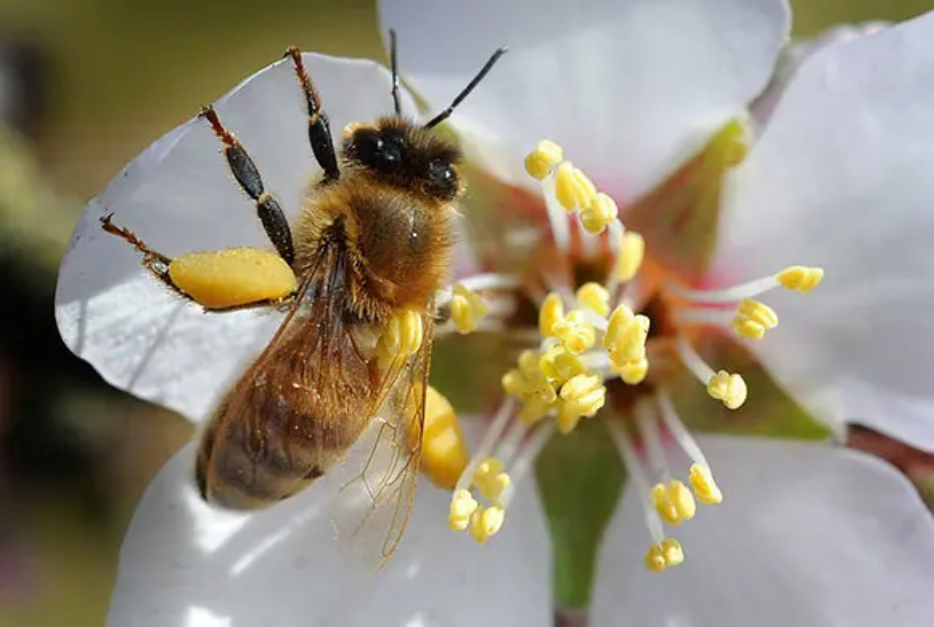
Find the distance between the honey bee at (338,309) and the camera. 0.068 m.
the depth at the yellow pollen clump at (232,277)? 0.069 m.
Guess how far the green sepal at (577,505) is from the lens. 0.080 m.
